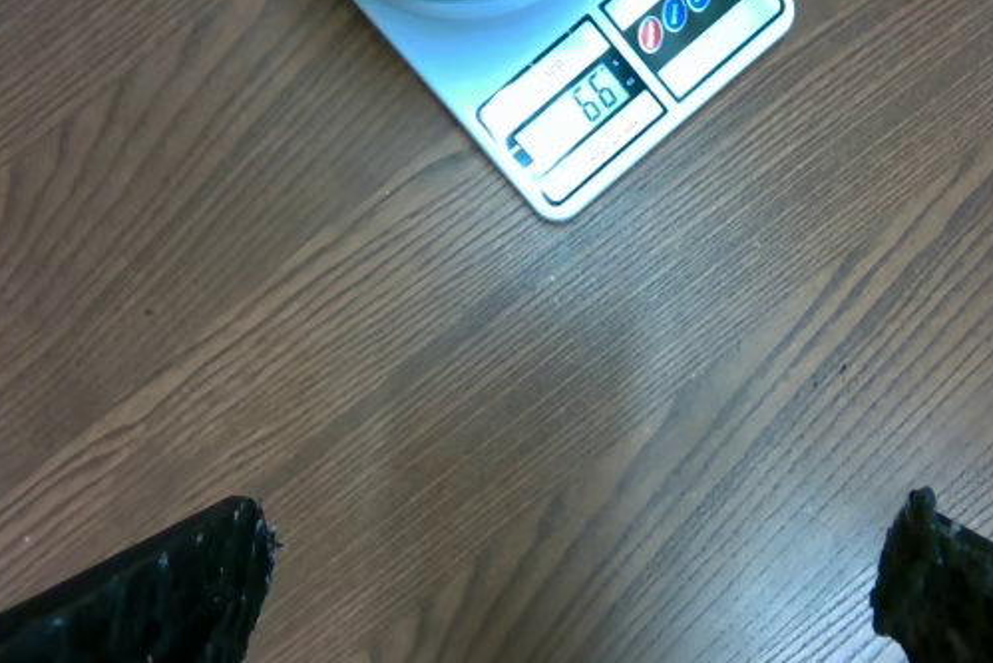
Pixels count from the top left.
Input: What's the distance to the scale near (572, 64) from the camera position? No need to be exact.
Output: 29 centimeters
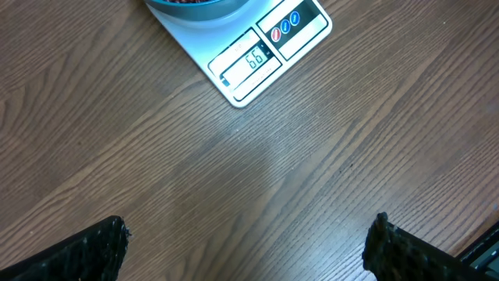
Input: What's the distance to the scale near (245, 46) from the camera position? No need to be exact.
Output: 29 centimeters
